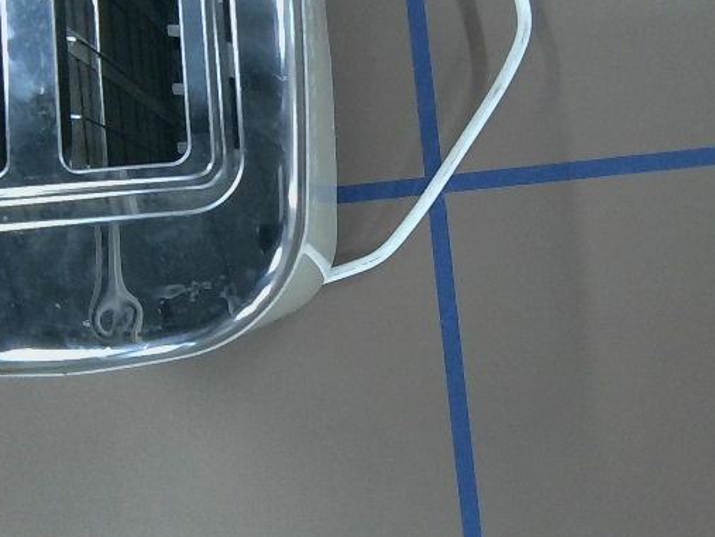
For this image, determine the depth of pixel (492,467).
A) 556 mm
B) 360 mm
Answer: B
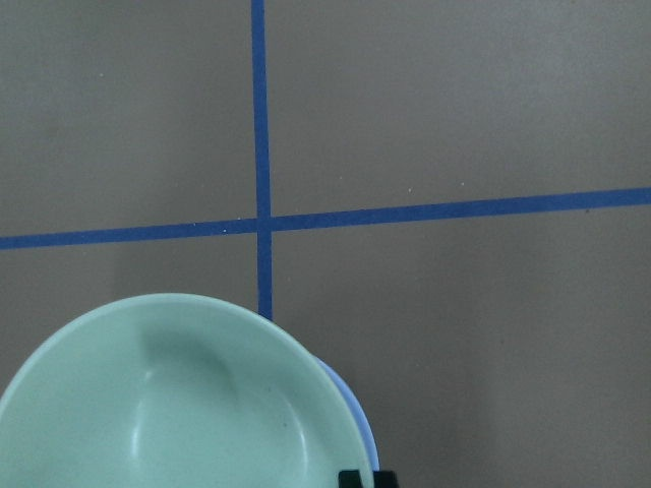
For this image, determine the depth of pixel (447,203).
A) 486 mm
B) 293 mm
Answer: B
